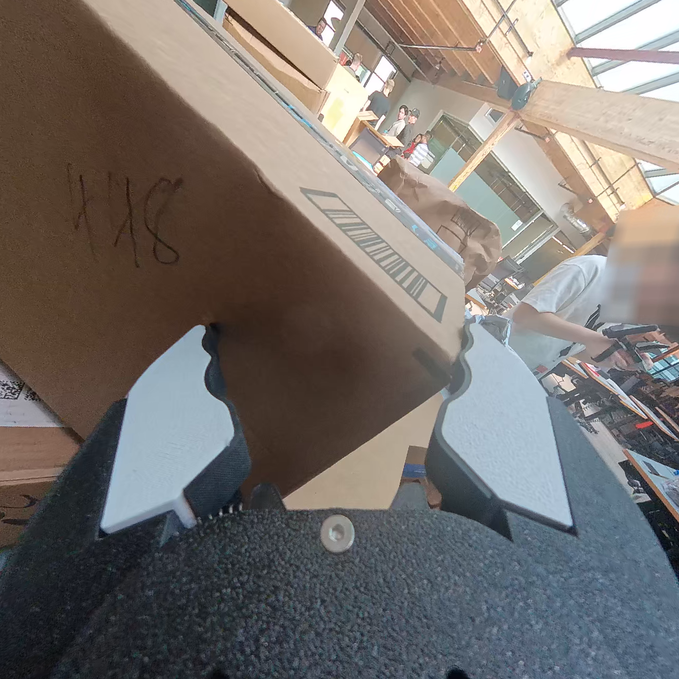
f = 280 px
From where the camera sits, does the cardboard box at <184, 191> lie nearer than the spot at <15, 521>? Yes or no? yes
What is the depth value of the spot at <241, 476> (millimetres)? 75 mm from the camera.
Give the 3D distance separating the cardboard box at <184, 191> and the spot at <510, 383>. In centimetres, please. About 13.3 cm apart.
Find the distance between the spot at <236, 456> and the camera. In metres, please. Close to 0.070 m.
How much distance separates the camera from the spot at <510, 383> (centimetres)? The depth is 8.7 cm.
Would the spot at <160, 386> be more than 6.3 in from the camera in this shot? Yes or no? no
